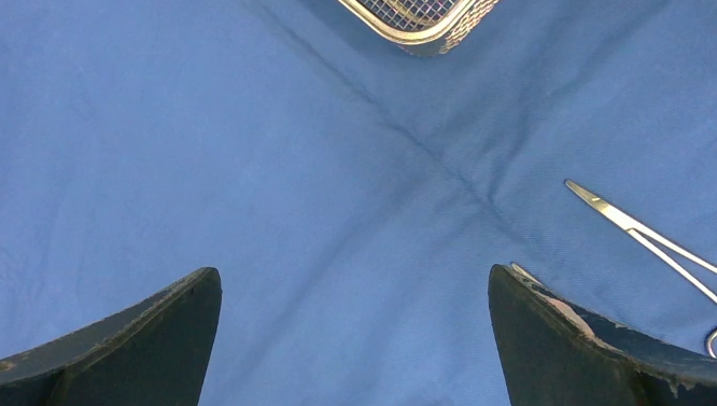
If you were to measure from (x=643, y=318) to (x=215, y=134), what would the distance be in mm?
303

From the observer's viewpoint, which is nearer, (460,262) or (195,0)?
(460,262)

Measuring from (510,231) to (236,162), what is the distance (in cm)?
19.5

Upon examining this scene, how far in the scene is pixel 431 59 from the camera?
29.3 centimetres

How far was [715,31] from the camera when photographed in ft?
0.81

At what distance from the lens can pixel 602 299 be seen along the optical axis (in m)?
0.27

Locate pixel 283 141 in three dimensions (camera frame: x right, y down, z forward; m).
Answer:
(-0.052, -0.043, 0.326)

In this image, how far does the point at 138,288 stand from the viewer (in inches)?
14.65

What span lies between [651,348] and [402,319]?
0.23m

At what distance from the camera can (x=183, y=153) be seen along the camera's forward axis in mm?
351

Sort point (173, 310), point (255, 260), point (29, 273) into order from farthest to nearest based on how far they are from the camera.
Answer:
1. point (29, 273)
2. point (255, 260)
3. point (173, 310)

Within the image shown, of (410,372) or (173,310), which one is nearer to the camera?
(173,310)

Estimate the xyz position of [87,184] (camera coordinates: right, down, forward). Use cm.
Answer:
(-22.2, -1.5, 38.1)

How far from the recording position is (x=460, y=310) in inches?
11.65

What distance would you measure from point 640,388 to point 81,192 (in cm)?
41.8

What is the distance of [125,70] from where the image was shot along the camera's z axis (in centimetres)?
36.2

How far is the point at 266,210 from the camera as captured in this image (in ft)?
1.09

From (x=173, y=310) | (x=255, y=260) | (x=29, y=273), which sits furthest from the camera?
(x=29, y=273)

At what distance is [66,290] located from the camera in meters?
0.40

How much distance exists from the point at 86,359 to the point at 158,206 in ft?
1.00

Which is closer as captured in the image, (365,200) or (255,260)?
(365,200)

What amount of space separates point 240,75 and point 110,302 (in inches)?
8.53

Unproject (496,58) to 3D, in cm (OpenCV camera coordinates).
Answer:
(8.3, -8.6, 28.1)
